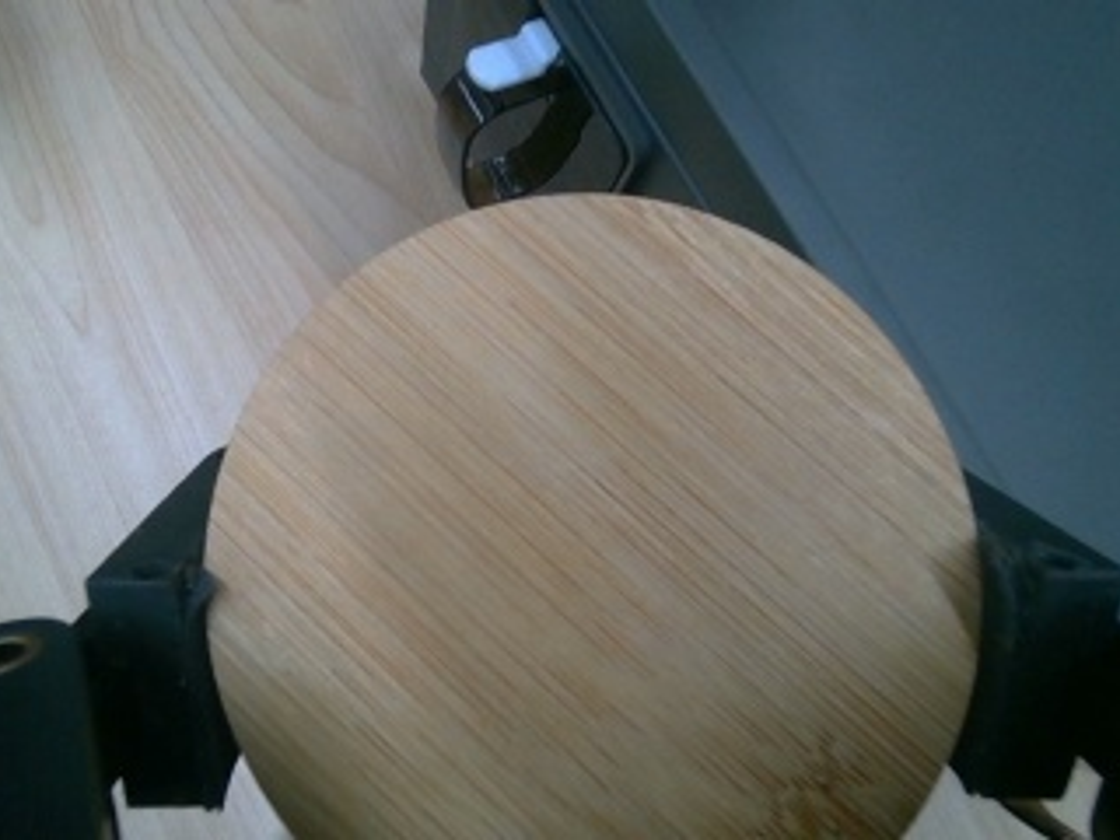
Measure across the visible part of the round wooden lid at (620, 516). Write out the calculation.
Physical size ≈ 7.1 cm
Opposite edges: (215, 516), (967, 516)
Size in the image = 967 − 215 = 752 px
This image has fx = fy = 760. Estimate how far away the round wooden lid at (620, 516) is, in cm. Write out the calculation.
Depth = focal length × physical size ÷ size in the image = 760 × 7.1 ÷ 752 = 7.2 cm
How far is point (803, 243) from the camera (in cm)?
14.9
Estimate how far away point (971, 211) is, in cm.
17.9
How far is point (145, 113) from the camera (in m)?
0.302
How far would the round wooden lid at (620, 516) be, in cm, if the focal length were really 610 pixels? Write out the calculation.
Depth = focal length × physical size ÷ size in the image = 610 × 7.1 ÷ 752 = 5.8 cm
